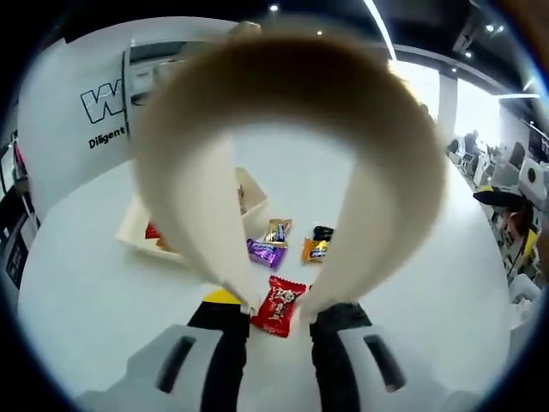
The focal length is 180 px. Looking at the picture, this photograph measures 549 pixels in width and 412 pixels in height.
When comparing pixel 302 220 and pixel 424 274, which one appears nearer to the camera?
pixel 424 274

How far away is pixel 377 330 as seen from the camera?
5.3 centimetres

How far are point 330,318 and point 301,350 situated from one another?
0.216ft

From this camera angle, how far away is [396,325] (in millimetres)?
103

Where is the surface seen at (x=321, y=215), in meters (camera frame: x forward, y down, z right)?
(0.235, 0.011, 0.056)

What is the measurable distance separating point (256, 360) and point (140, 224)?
0.21 metres

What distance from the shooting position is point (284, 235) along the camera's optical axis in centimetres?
19.0

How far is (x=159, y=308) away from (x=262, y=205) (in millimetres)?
151

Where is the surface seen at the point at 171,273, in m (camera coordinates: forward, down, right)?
(0.155, 0.069, -0.110)

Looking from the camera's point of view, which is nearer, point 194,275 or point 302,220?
point 194,275

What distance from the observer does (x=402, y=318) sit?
10.7cm

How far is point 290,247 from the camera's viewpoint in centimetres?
18.7

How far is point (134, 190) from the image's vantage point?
0.32m

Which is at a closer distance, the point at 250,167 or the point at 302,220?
the point at 302,220

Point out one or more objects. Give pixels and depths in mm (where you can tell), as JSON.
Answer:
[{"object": "wooden container", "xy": [137, 230], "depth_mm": 180}, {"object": "red candy packet", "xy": [279, 305]}]

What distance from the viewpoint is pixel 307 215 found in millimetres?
234

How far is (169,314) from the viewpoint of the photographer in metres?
0.12

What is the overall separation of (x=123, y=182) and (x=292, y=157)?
481 mm
